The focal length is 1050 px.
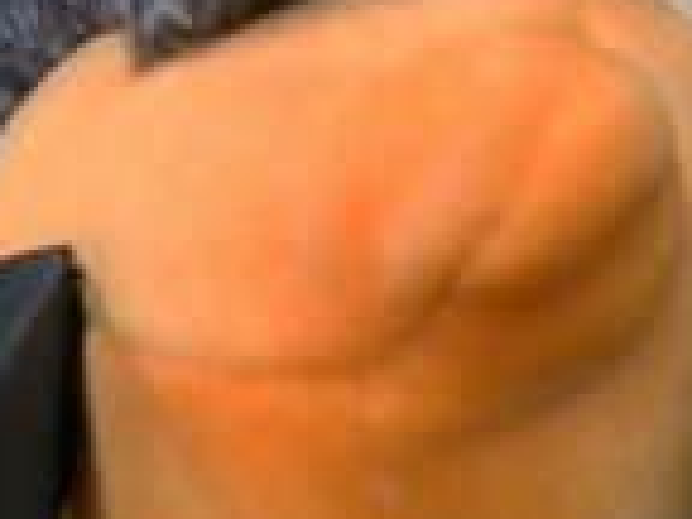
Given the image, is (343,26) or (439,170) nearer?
(439,170)

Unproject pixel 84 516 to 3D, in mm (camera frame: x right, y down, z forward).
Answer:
(-22, 21, 86)

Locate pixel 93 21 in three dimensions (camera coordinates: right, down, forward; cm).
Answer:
(-2.8, -2.7, 11.5)

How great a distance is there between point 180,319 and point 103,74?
41 millimetres

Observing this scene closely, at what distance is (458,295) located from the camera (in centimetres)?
7.5

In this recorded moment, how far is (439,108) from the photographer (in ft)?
0.260

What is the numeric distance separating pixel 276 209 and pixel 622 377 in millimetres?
30

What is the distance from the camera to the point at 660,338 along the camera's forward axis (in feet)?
0.281

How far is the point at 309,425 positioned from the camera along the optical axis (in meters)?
0.076

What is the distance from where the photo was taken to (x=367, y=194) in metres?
0.075

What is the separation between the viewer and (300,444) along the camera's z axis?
0.076m

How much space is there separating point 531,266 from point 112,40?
0.058 m

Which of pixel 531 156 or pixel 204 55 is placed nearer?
pixel 531 156

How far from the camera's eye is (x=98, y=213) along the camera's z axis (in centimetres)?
8.6

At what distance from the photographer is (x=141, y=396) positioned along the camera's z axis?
8.0 cm

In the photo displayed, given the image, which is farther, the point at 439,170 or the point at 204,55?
the point at 204,55

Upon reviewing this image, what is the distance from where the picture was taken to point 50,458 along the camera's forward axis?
3.27 inches

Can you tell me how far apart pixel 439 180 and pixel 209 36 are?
0.037 metres

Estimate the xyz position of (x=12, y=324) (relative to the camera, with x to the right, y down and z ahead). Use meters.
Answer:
(-0.025, 0.005, 0.077)
